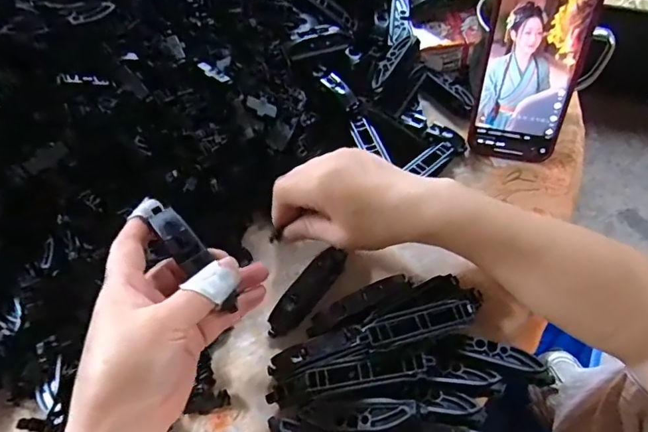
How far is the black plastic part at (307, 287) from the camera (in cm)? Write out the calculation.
Opposite edges: (340, 248), (270, 336)
True span ≈ 8.1 cm
Apparent span = √((340 - 270)² + (336 - 248)²) = 112 px
Focal length ≈ 480 px
Distance from the camera = focal length · true span / apparent span = 480 · 8.1 / 112 = 34.7 cm
